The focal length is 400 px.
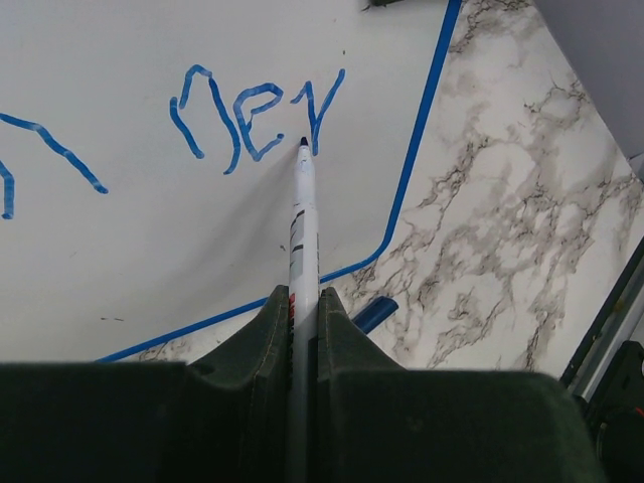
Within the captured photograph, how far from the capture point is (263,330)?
0.100 meters

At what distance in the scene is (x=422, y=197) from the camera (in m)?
0.309

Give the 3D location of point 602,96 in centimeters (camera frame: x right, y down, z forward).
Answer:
(31.7, -17.2, 44.5)

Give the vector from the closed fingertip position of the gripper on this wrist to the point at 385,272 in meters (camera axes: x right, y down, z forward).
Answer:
(0.051, 0.000, 0.140)

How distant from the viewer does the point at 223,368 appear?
0.243 ft

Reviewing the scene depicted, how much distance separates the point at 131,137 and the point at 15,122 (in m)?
0.028

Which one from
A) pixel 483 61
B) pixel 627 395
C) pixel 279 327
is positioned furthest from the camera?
pixel 627 395

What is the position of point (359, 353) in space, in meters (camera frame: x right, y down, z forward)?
(0.008, 0.023, 0.085)

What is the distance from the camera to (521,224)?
1.150 ft

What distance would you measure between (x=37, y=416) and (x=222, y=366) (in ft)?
0.144

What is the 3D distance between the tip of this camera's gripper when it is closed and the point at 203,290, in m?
0.065

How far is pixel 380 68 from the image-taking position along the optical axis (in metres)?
0.149

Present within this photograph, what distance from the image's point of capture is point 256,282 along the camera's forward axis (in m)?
0.204

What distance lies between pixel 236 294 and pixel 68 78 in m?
0.124

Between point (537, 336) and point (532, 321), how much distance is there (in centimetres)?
1.4

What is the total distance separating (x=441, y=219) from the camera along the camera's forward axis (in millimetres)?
314

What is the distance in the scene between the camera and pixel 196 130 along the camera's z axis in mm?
130

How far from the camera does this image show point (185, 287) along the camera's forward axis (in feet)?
0.595

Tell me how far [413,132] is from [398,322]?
0.504ft

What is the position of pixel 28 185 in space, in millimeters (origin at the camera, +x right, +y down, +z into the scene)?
(-88, -18, 116)

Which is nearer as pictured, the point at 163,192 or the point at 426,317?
the point at 163,192

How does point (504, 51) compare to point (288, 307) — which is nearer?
point (288, 307)

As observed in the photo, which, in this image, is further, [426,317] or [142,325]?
[426,317]

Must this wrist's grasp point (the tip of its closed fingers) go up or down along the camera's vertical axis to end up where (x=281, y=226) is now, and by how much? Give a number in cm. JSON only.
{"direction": "up", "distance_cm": 2.8}

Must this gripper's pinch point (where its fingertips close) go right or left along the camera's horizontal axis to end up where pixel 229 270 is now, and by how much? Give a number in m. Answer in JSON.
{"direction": "left", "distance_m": 0.039}

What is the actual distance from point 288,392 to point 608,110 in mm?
525

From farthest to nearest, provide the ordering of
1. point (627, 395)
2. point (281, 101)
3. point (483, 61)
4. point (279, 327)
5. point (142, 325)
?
point (627, 395) → point (483, 61) → point (142, 325) → point (281, 101) → point (279, 327)
